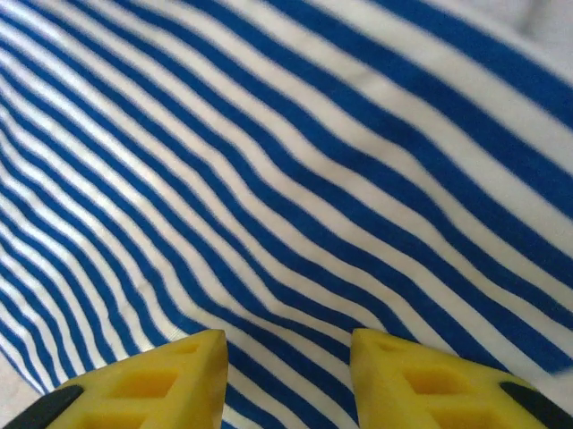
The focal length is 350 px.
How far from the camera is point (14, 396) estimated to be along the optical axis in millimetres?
173

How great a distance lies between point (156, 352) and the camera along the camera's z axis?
7.7cm

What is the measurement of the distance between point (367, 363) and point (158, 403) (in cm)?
4.3

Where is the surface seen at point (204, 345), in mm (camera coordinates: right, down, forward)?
(-18, 30, 80)

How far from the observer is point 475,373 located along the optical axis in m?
0.066

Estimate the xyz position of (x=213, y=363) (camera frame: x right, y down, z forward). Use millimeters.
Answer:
(-16, 33, 79)

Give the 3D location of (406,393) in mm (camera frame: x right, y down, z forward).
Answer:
(21, 31, 60)

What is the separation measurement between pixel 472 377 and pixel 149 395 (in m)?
0.064

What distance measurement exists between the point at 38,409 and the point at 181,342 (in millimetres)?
29

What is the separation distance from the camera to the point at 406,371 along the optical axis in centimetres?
6.9

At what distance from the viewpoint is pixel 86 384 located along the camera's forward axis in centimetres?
6.4

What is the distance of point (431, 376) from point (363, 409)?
0.019 m

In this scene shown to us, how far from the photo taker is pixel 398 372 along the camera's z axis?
6.7 cm

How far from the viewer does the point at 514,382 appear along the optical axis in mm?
63

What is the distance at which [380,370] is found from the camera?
68 mm

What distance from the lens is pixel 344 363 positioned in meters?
0.095
